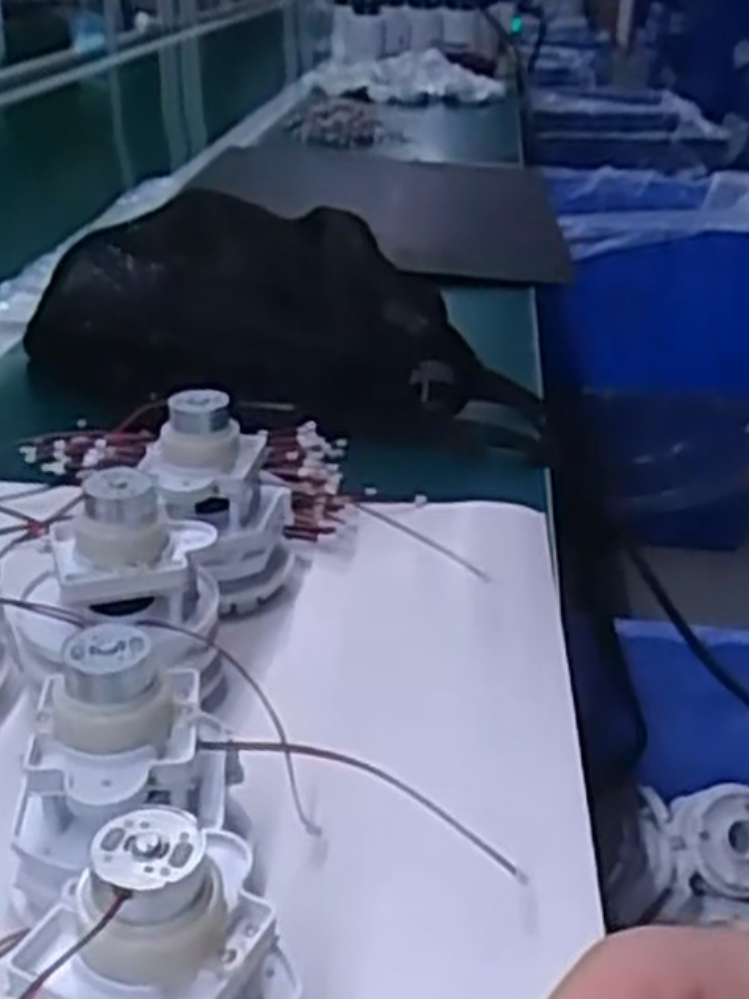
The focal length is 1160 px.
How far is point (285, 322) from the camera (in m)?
0.599
